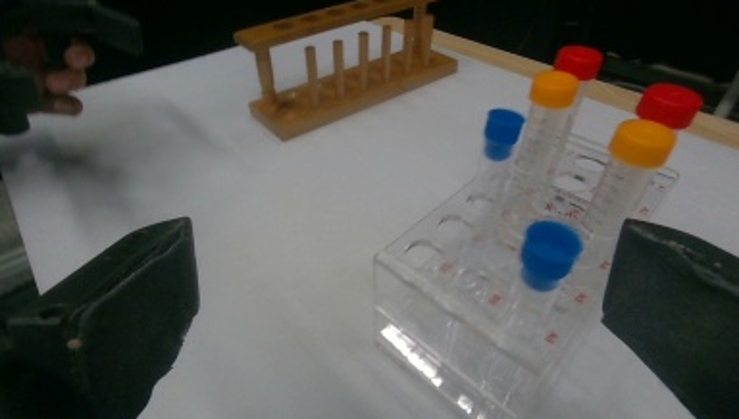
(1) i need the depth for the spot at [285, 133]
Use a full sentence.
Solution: The spot at [285, 133] sits 38.7cm from the camera.
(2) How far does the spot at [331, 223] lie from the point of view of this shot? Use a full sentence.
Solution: The picture puts the spot at [331, 223] at a depth of 30.6cm.
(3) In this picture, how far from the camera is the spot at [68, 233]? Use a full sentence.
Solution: Relative to the camera, the spot at [68, 233] sits at a depth of 29.9cm.
